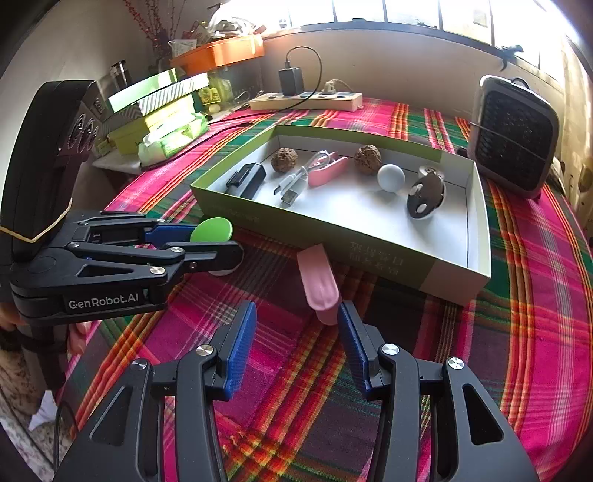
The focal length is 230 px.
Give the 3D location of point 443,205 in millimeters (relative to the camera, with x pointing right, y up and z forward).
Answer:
(137, 40, 177)

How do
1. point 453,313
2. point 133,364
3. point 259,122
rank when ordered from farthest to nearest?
point 259,122 → point 453,313 → point 133,364

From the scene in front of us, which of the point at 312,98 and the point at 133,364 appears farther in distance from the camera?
the point at 312,98

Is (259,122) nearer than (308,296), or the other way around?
(308,296)

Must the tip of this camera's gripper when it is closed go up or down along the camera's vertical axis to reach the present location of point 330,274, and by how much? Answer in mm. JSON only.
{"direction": "up", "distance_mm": 22}

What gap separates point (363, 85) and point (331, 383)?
64.7 cm

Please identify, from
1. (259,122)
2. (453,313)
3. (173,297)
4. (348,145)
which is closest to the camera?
(453,313)

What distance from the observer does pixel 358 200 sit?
7.74 inches

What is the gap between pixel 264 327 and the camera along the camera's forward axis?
0.445ft

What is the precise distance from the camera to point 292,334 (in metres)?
0.13

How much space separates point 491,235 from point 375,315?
0.14 m

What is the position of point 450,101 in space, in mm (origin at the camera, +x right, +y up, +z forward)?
(384, 366, 376)

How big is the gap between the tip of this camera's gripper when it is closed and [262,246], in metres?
0.07

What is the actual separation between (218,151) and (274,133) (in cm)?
11.0

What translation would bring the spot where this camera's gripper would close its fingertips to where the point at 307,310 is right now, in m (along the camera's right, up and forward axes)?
(0.007, -0.002, 0.010)

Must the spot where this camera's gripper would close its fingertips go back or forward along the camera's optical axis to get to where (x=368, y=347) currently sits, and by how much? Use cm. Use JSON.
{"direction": "back", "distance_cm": 5.1}

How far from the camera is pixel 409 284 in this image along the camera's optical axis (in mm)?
131

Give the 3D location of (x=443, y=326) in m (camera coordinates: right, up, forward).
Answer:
(0.093, -0.049, 0.115)

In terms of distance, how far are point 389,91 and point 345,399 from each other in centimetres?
64.0

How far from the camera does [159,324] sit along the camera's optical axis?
14.4 centimetres

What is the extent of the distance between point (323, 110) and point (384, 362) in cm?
45.1

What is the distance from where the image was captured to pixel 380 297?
13.7 cm

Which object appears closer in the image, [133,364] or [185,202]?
[133,364]

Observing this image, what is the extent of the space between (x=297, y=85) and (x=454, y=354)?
532 millimetres

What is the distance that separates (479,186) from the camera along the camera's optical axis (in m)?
0.14

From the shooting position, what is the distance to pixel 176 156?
35.1cm

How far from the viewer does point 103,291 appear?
65mm
